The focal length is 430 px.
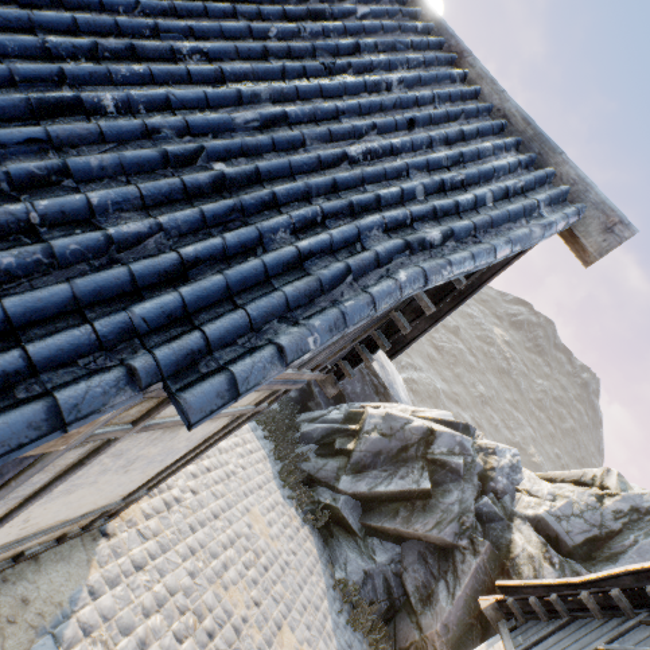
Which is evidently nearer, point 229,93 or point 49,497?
point 229,93

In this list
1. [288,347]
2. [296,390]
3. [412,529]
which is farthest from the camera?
[296,390]

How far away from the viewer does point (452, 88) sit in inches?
138

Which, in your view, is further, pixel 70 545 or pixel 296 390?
pixel 296 390

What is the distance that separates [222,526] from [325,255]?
658 centimetres

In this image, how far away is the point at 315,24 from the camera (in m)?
3.09

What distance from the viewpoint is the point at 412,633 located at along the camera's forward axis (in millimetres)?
9191

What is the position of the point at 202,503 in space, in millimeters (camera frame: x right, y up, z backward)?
(-1992, -2955, -7235)

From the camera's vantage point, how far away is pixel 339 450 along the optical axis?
39.1 ft

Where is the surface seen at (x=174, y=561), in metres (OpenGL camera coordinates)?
(-2.00, -3.19, -5.92)

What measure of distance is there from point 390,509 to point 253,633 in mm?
5162

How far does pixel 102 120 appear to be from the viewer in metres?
2.07

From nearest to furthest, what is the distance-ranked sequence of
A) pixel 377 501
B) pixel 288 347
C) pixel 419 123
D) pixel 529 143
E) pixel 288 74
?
pixel 288 347 → pixel 288 74 → pixel 419 123 → pixel 529 143 → pixel 377 501

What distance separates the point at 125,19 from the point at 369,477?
10512 millimetres

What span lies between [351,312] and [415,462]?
408 inches

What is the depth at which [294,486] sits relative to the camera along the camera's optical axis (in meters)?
10.3

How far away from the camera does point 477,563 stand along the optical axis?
9.39 meters

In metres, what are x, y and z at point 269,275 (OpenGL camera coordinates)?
(-0.24, 0.22, -1.94)

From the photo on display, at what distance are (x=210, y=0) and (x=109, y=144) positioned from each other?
157cm

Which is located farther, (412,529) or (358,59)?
(412,529)

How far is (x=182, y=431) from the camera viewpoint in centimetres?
376

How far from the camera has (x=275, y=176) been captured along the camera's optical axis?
90.3 inches

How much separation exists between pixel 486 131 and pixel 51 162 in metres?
2.95
